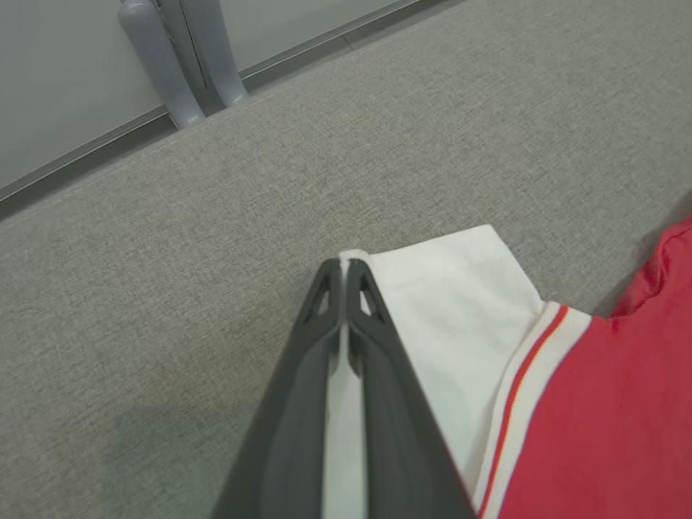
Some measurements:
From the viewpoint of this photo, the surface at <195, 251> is 164 mm away.
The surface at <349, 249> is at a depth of 173 mm.
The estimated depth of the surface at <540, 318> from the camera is 164 mm.
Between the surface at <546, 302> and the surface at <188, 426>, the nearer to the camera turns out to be the surface at <188, 426>.
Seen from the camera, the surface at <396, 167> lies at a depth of 192 mm.
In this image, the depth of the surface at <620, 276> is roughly 193 mm.
